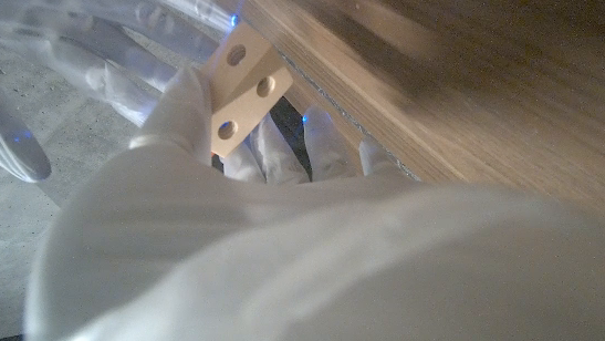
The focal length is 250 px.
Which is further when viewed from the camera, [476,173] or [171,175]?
[476,173]

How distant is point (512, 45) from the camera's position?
105 mm

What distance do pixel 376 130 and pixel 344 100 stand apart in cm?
5.5

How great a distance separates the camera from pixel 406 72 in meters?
0.171

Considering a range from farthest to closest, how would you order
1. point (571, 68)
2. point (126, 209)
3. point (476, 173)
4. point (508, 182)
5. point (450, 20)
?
1. point (476, 173)
2. point (508, 182)
3. point (450, 20)
4. point (571, 68)
5. point (126, 209)

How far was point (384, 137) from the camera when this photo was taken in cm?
27.9

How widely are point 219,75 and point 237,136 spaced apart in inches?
1.04

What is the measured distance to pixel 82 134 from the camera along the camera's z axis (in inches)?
26.19

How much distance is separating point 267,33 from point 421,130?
0.303 m

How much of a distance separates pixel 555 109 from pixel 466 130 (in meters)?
0.052

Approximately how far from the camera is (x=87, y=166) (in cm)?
73.5

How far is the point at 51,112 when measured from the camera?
0.585 metres

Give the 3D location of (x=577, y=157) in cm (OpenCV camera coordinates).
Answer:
(11.9, -0.5, 11.4)

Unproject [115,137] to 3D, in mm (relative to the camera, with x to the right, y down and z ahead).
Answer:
(-576, -93, 731)

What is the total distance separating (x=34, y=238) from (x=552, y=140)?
1235 mm

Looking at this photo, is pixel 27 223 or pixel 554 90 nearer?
pixel 554 90

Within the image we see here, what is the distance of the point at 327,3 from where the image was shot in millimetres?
194

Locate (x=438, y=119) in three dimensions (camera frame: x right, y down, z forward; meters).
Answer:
(0.093, -0.033, 0.175)

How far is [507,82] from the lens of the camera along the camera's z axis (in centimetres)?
11.7

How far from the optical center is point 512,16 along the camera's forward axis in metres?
0.097

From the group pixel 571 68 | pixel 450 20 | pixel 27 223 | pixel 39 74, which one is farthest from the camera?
pixel 27 223

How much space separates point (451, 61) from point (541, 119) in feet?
0.151

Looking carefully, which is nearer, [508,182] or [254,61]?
[254,61]
